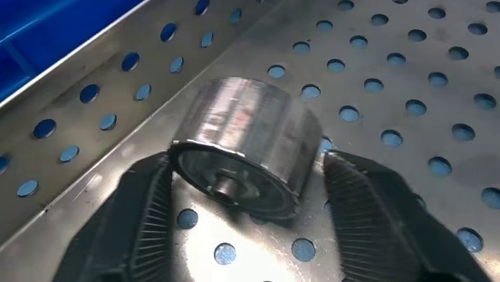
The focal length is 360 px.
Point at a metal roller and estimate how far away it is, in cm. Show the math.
Position in the image: (245, 145)
Opposite edges: (183, 119), (310, 169)
Size in pixels = sqrt((310 - 183)^2 + (169 - 119)^2) = 136 px
Actual size ≈ 3.5 cm
Distance = focal length * actual size / size in pixels = 360 * 3.5 / 136 = 9.3 cm
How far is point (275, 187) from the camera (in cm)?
8.5
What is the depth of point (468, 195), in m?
0.10
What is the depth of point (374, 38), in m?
0.14
